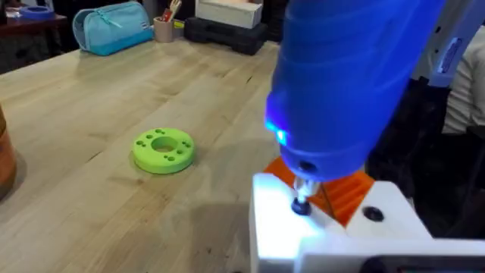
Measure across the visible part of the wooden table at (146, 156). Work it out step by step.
Actual size ≈ 35.6 cm
Opposite edges: (22, 156), (274, 156)
Size in the image = 274 - 22 = 252 px
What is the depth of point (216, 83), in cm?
63.8
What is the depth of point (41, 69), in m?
0.578
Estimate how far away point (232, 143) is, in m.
0.457
